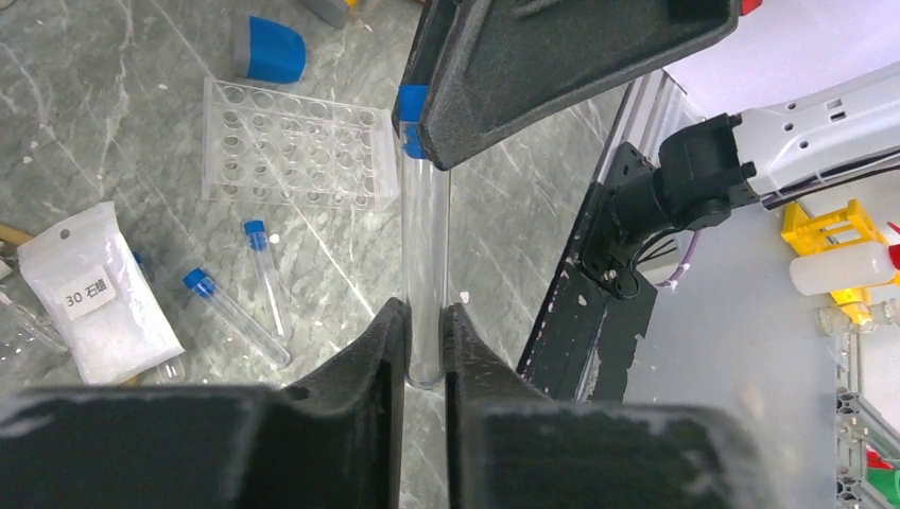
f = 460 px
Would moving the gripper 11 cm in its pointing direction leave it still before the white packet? no
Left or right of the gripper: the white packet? left
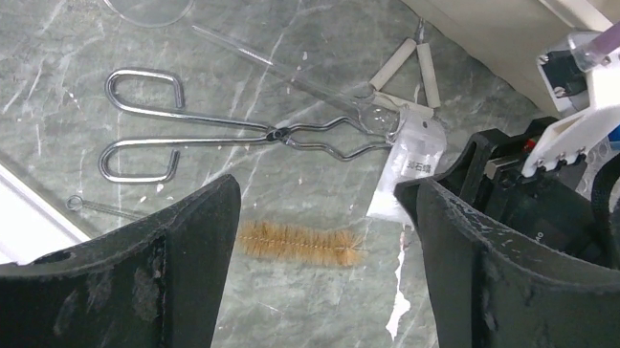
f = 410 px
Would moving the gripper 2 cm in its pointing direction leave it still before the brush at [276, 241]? yes
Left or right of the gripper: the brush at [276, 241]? left
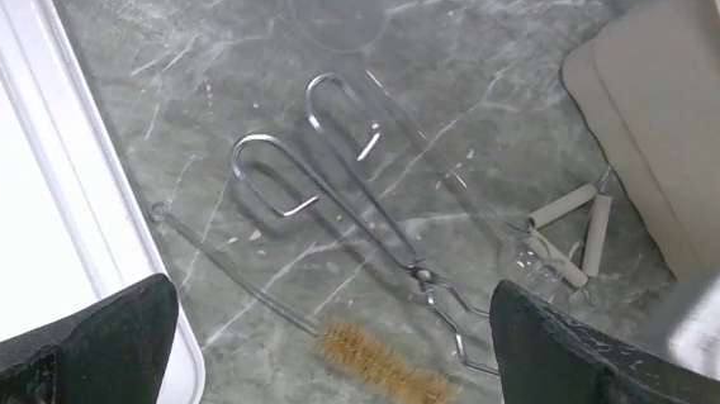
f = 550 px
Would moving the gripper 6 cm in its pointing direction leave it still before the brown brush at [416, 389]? no
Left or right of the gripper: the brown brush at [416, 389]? right
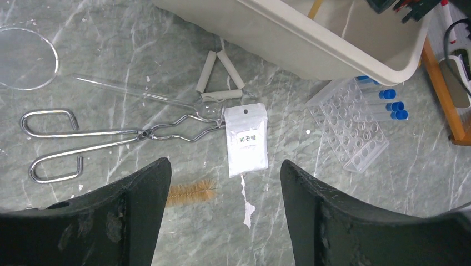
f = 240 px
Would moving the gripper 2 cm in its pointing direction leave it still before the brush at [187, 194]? yes
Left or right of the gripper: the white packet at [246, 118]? right
